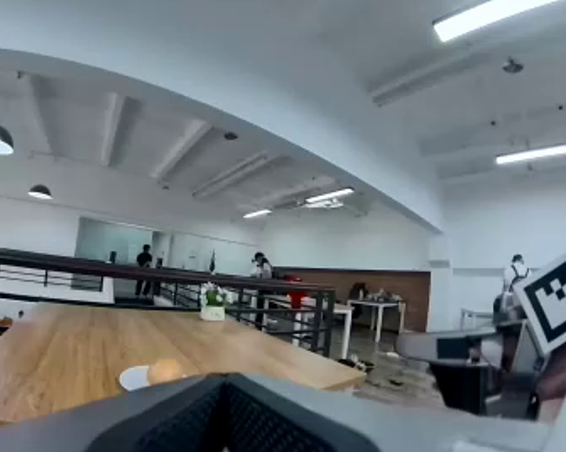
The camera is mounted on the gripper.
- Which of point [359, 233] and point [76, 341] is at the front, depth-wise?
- Point [76, 341]
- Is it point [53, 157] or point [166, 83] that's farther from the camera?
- Point [53, 157]
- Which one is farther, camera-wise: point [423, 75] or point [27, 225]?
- Point [27, 225]
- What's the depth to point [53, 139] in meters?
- 3.85m
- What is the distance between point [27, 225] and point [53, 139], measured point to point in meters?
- 2.06m
